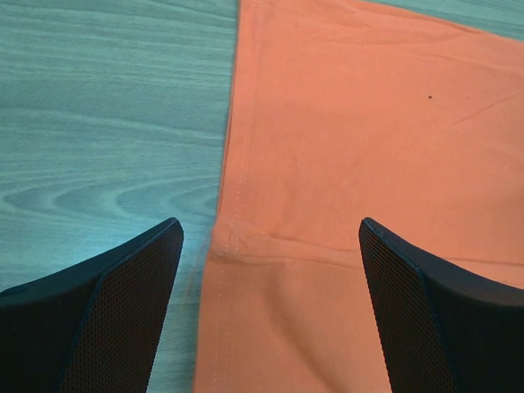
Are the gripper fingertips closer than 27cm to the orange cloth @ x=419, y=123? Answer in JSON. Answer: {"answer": true}
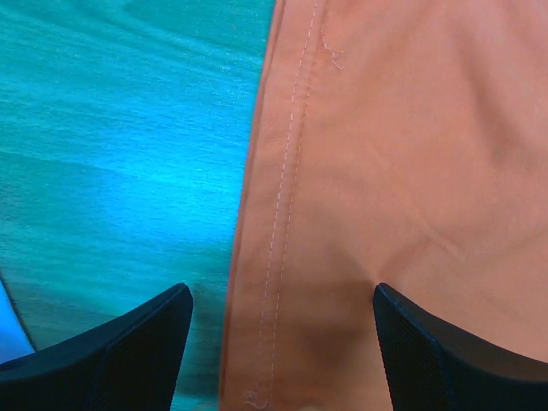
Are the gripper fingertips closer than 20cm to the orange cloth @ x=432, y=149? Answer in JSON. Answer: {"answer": true}
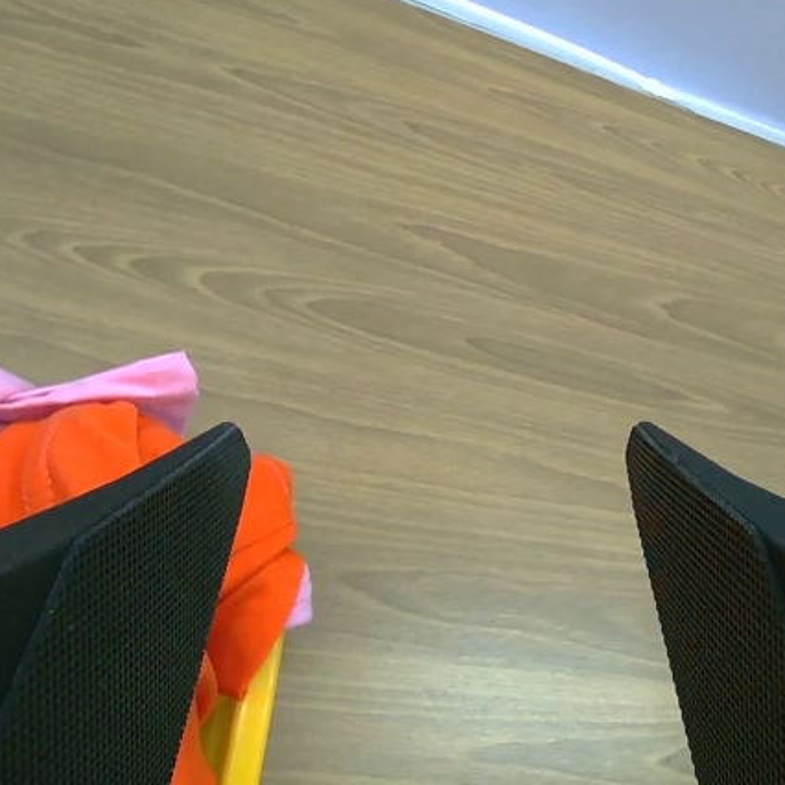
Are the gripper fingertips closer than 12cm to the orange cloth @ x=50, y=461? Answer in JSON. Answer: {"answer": false}
